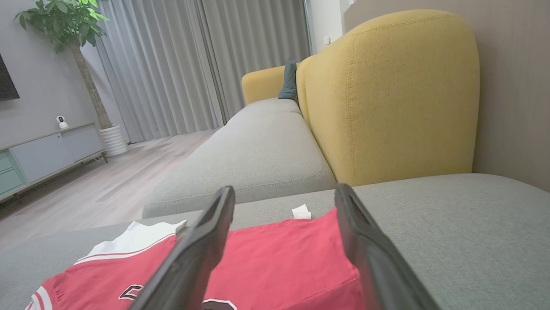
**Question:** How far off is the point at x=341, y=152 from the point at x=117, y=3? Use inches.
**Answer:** 166.1 inches

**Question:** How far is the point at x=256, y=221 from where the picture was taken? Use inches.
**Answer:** 15.8 inches

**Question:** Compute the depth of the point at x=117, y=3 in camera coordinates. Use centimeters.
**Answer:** 349.0 centimeters

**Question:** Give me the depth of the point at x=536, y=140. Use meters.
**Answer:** 0.430 meters

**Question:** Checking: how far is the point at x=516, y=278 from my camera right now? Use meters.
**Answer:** 0.215 meters

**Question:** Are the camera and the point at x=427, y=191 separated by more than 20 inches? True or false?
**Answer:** false

